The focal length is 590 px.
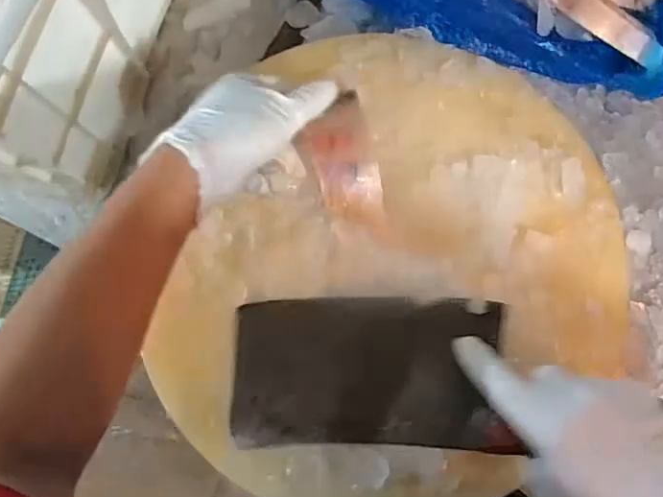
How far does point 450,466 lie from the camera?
0.419 m

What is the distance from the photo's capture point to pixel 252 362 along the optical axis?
17.08 inches

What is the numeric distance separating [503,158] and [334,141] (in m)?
0.138

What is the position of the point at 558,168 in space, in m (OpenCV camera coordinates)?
(0.180, -0.068, 0.448)

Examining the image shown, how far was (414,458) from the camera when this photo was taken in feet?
1.394

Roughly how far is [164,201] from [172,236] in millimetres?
24

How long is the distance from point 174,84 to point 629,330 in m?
0.465

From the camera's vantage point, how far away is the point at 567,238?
44.1 centimetres

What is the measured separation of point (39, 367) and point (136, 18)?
1.152 ft

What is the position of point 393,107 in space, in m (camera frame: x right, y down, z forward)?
(0.049, -0.114, 0.463)

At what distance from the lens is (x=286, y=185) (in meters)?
0.416

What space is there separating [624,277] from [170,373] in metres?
0.380

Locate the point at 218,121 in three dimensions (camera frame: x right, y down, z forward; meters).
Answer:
(-0.064, -0.074, 0.331)

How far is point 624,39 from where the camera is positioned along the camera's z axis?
46.6 centimetres

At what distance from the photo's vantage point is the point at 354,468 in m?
0.427

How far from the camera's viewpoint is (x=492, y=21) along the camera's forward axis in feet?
1.530

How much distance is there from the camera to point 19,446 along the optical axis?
0.239 m
